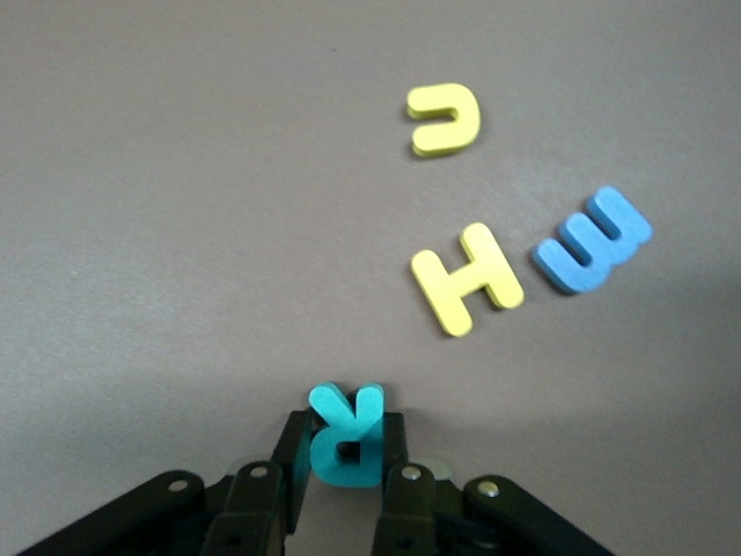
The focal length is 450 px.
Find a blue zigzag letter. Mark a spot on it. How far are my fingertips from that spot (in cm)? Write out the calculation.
Where the fingertips would meet: at (345, 452), depth ≈ 16.4 cm
Blue zigzag letter: at (606, 248), depth ≈ 15.4 cm
Forward = object depth − fingertip depth = 15.4 − 16.4 = -1.0 cm
Right of the fingertips ≈ 9.0 cm
Down from the fingertips ≈ -7.4 cm
Distance = √(forward² + right² + down²) = √((-1.0)² + 9.0² + (-7.4)²) = 11.7 cm
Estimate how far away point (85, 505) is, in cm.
16.0
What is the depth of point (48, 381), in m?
0.164
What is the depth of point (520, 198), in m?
0.163
